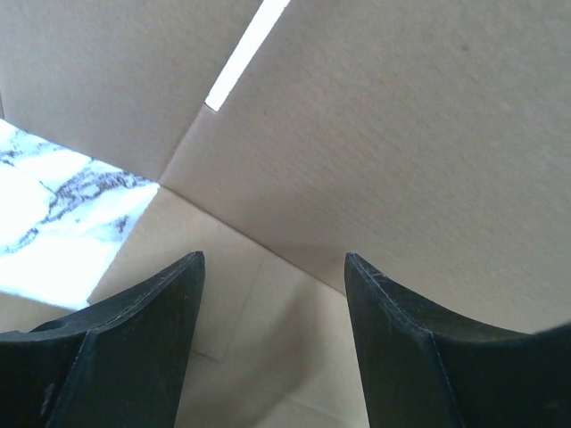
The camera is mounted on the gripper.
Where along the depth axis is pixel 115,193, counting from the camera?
approximately 14.9 centimetres
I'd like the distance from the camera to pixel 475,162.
approximately 10.2 centimetres
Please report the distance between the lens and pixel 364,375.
approximately 11.5 centimetres
